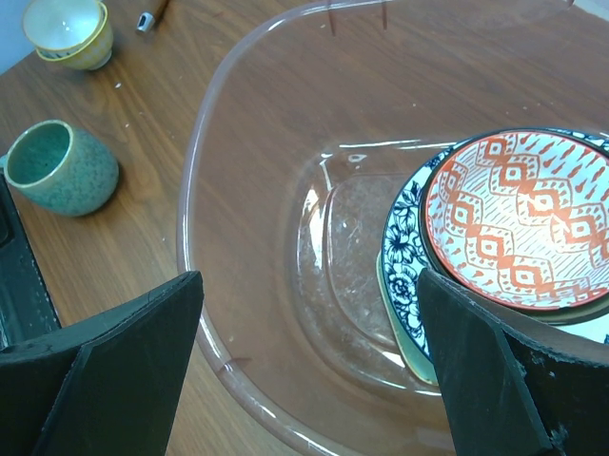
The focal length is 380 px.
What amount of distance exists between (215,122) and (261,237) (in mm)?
156

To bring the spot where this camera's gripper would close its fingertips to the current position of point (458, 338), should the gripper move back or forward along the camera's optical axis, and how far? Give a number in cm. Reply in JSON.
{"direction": "back", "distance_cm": 4.2}

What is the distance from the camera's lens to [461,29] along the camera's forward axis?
45.3 centimetres

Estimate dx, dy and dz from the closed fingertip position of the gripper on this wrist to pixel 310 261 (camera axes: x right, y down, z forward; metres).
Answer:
(0.000, 0.011, 0.238)

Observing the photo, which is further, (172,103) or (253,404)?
(172,103)

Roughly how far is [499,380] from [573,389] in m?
0.025

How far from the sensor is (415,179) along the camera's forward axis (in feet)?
1.013

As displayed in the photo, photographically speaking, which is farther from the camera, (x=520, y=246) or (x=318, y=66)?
(x=318, y=66)

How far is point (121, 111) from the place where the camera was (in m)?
0.541

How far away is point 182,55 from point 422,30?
1.131ft

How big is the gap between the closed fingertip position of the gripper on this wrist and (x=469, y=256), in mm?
158

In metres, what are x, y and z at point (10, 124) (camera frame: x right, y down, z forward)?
(-0.482, -0.174, 0.591)

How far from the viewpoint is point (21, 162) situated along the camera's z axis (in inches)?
17.49

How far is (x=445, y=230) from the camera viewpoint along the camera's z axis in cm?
25.9

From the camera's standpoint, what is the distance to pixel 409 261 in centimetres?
29.3

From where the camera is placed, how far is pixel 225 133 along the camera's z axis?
296 mm

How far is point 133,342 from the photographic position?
9.3 cm

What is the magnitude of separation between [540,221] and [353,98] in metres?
0.272

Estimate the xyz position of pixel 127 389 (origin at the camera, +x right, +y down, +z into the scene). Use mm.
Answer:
(-45, 38, 90)

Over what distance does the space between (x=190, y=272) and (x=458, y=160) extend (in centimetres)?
18.9

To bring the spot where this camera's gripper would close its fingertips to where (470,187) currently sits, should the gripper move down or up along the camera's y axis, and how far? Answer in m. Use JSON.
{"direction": "up", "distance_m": 0.051}

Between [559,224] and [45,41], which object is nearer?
[559,224]

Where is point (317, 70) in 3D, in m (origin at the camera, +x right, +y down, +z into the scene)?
(0.005, -0.147, 0.336)

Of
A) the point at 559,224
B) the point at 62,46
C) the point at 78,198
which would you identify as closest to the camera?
the point at 559,224

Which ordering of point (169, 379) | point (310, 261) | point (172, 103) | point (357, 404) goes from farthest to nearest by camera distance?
point (172, 103) > point (310, 261) > point (357, 404) > point (169, 379)

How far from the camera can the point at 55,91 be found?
0.596 meters

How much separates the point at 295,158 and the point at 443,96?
0.183 m
